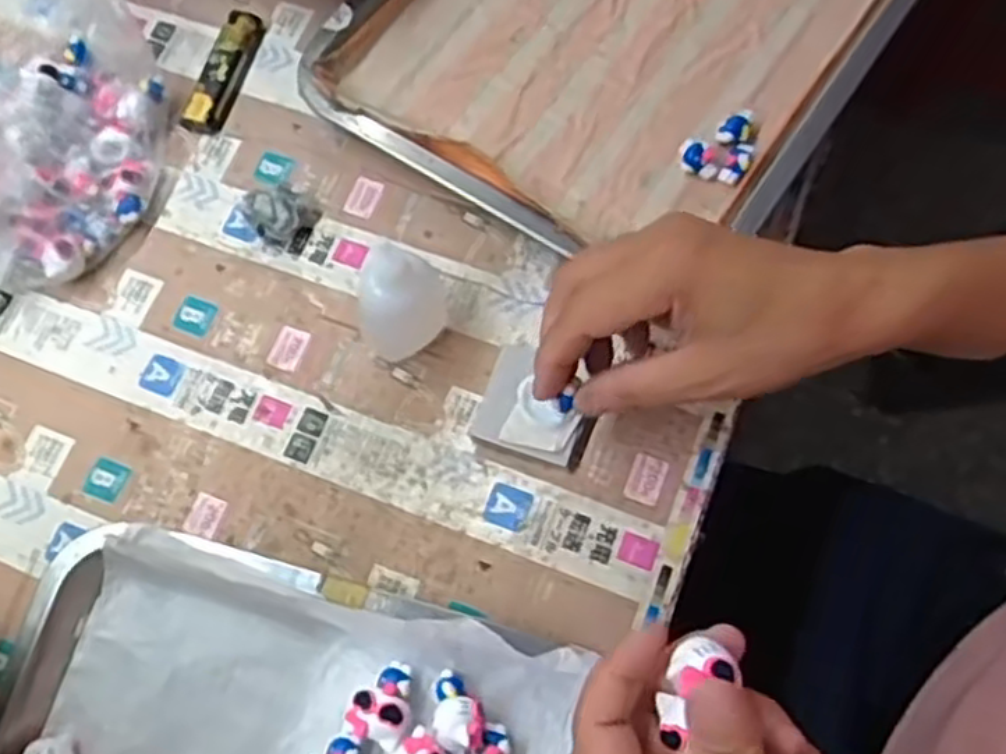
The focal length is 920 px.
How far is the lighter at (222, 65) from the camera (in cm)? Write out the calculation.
Opposite edges: (252, 12), (195, 133)
Physical span ≈ 7.8 cm
Span in pixels = √((252 - 195)² + (133 - 12)²) = 134 px
Depth = focal length × physical span / span in pixels = 920 × 7.8 / 134 = 53.6 cm
